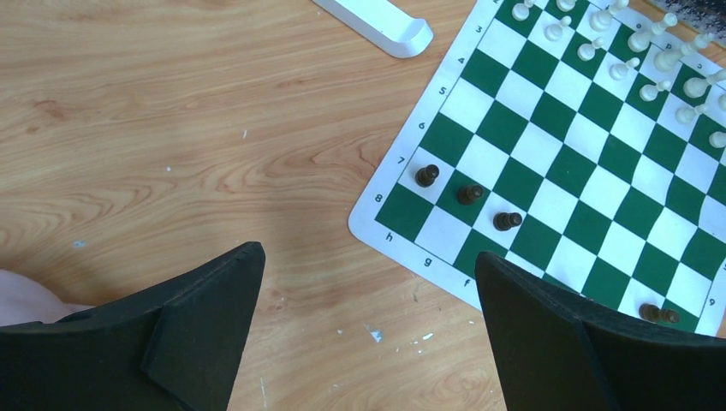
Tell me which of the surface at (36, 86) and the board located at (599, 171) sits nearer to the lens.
Of the surface at (36, 86) and the board located at (599, 171), nearest the camera position is the surface at (36, 86).

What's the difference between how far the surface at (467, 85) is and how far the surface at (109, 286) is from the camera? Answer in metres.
Relative to the surface at (109, 286), the surface at (467, 85) is further back by 0.058 m.

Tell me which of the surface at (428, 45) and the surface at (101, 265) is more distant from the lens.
As for the surface at (428, 45) and the surface at (101, 265), the farther away is the surface at (428, 45).

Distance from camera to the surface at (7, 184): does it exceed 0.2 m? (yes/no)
Yes

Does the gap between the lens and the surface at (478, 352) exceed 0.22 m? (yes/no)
Yes

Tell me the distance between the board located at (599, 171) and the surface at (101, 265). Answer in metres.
As the crow flies, the board located at (599, 171) to the surface at (101, 265) is 0.421 m.

